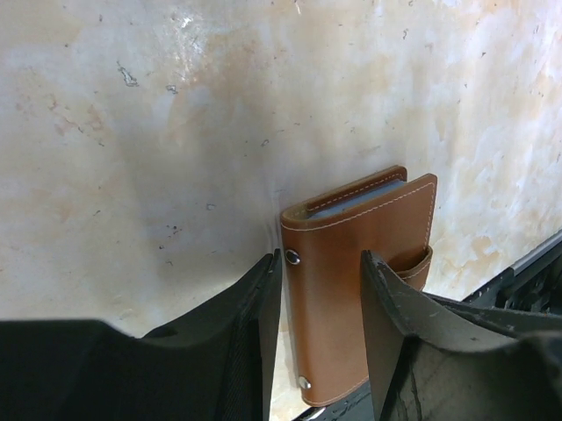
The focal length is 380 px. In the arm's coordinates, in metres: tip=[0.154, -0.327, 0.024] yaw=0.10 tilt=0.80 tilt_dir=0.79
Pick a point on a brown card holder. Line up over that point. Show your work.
Brown card holder: at (383, 225)
Spot straight below the gripper: (318, 259)
Offset right in the image ~ 0.033 m
Offset up in the image ~ 0.006 m
Image right, in the arm's axes = (cos(yaw), sin(yaw)) = (cos(0.10), sin(0.10)) = (0.995, 0.100)
Image up, in the arm's axes = (-sin(yaw), cos(yaw)) = (-0.100, 0.995)
Move = offset right * image right + offset up * image up = 0.033 * (0.995, 0.100) + 0.006 * (-0.100, 0.995) = (0.032, 0.009) m
New position = tip + move = (0.154, -0.327) + (0.032, 0.009) = (0.186, -0.318) m
Distance to move = sqrt(0.032**2 + 0.009**2) = 0.033 m
Lined up already (within 0.02 m)? 0.033 >= 0.02, so no
